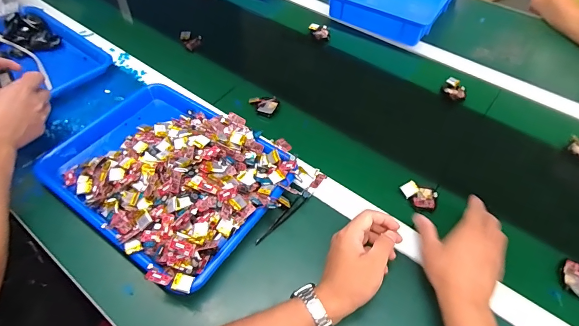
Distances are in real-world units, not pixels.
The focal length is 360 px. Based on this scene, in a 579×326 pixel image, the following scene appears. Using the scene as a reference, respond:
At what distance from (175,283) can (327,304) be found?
0.581 ft

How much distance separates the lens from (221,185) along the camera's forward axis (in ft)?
1.551

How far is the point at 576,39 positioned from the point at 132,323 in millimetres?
1003

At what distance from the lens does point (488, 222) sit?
437 mm

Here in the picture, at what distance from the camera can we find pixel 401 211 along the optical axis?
0.607 metres

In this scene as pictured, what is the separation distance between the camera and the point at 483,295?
0.383 m

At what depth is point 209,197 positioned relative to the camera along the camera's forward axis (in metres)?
0.460

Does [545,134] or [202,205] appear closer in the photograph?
[202,205]

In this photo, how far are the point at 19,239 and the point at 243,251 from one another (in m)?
0.385

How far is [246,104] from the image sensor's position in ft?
2.142

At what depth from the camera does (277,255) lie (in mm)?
480

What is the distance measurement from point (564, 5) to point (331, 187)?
28.43 inches

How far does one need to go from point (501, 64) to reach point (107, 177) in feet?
2.495

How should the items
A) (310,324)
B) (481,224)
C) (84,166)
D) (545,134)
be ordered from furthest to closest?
(545,134) > (84,166) > (481,224) > (310,324)

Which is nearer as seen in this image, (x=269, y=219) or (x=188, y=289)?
(x=188, y=289)

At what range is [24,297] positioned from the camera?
21.63 inches

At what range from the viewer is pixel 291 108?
2.096ft

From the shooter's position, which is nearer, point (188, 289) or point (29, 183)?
point (188, 289)

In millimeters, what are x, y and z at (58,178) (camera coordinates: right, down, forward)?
(-350, 23, 539)

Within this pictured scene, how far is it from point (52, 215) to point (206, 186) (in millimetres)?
278

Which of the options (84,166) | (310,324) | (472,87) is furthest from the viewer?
(472,87)

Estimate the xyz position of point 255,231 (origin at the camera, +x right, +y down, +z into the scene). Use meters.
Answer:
(-0.046, 0.095, 0.491)

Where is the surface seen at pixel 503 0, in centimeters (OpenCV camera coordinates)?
(125.2, -95.4, 208.7)
